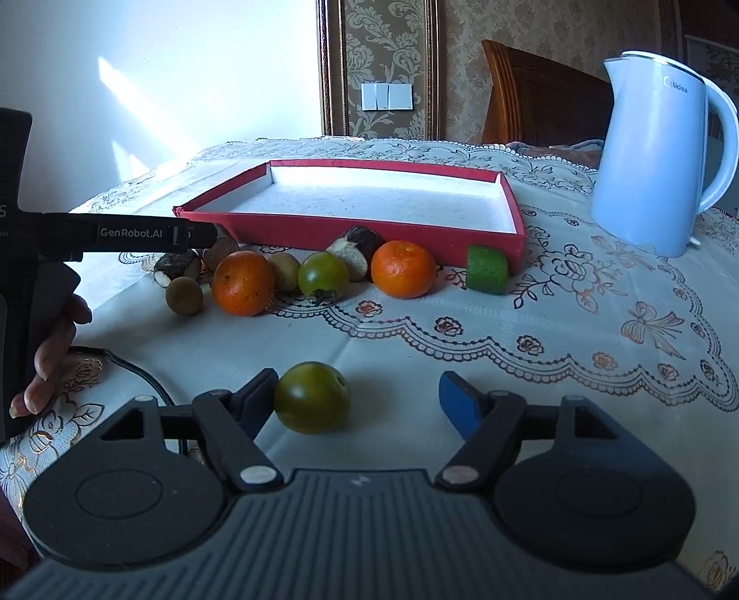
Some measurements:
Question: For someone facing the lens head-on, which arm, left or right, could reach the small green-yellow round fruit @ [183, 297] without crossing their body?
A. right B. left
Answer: A

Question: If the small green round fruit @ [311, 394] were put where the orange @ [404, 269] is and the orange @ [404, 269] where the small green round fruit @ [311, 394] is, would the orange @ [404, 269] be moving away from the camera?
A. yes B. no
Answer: B

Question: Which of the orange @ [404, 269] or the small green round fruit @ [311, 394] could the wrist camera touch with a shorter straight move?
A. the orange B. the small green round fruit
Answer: B

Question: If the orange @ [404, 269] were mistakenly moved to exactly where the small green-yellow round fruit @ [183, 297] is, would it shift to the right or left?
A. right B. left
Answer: B

